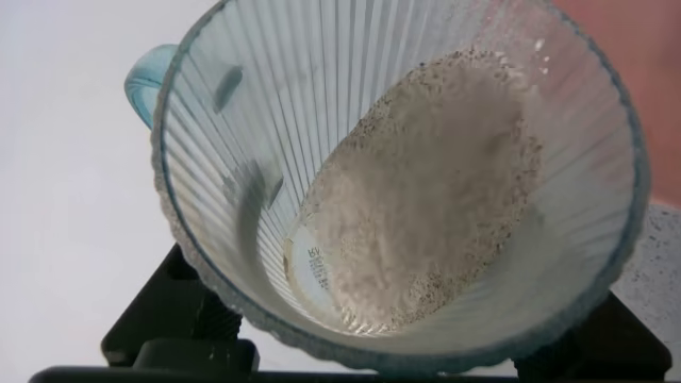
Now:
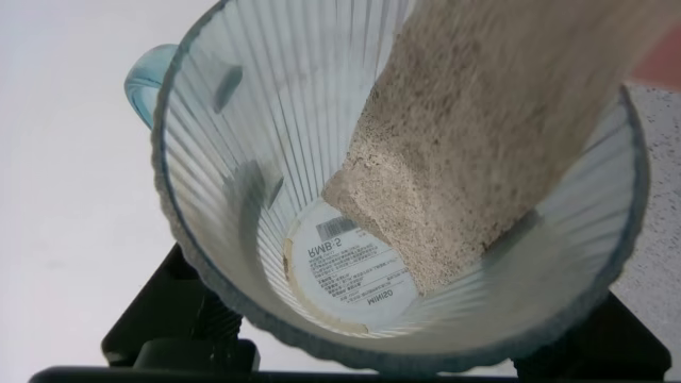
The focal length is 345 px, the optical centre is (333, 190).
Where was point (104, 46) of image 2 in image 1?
[84, 25]
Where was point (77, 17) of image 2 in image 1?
out of view
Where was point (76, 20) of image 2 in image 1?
out of view
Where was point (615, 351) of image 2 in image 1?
on the gripper
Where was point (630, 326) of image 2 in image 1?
on the gripper
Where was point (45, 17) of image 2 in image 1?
out of view
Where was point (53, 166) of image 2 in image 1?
out of view
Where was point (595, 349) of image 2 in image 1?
on the gripper
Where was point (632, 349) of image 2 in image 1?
on the gripper
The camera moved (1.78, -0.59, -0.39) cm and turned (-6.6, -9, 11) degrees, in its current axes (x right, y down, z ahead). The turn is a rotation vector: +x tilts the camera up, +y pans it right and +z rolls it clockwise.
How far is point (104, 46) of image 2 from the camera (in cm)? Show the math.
In image 1: (84, 25)
Lens distortion: small
With the camera's turn undone = (84, 25) rotated by (6.6, 9, -11) degrees = (120, 38)
Disparity in x = 120 - 104 = 16 px
Pixels from centre = 120 - 333 = -213 px
Depth = (focal length * move right - pixels from centre * move ahead) / disparity = (345 * 1.78 - (-213) * (-0.39)) / 16 = (614.1 - 83.07) / 16 = 531.03 / 16 = 33.2 cm
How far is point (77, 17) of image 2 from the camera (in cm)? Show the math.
In image 1: out of view, so can't triangulate
Estimated depth ≈ 33.5 cm
